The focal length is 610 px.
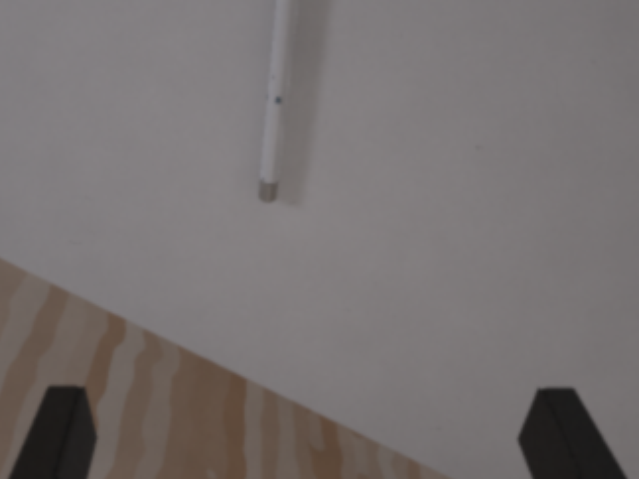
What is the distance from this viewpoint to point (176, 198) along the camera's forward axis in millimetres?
321

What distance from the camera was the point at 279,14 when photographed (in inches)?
10.12

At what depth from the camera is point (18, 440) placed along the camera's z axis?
619mm

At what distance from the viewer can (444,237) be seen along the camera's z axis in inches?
13.79

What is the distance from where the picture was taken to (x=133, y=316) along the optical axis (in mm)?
371
